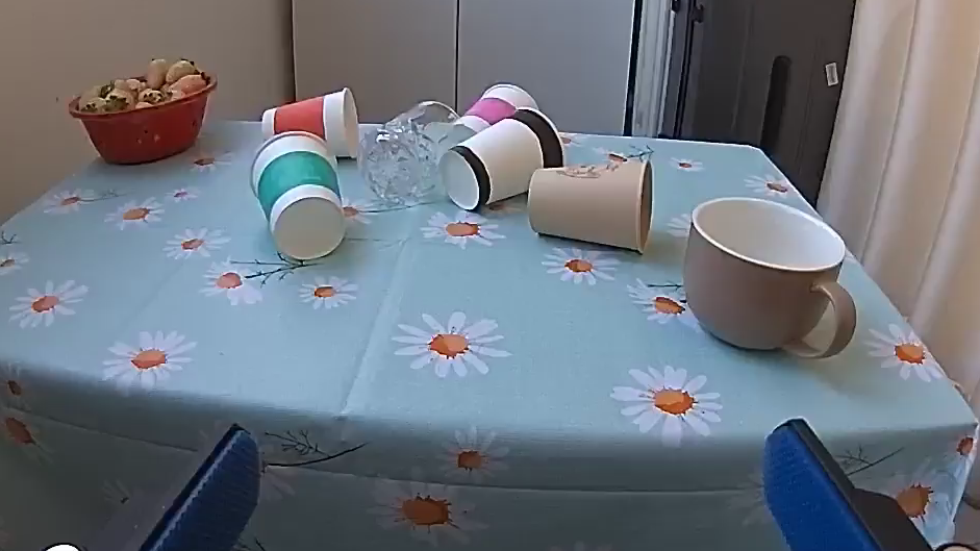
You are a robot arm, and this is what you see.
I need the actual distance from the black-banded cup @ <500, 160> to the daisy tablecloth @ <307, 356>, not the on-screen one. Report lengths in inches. 9.8 inches
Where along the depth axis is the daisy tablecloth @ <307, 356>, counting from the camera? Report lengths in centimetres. 36.1 centimetres
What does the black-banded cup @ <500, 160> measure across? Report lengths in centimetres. 6.5 centimetres
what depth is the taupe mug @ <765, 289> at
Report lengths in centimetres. 34.3 centimetres
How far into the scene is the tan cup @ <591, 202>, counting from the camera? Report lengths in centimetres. 47.3 centimetres
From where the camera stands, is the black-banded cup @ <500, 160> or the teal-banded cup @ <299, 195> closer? the teal-banded cup
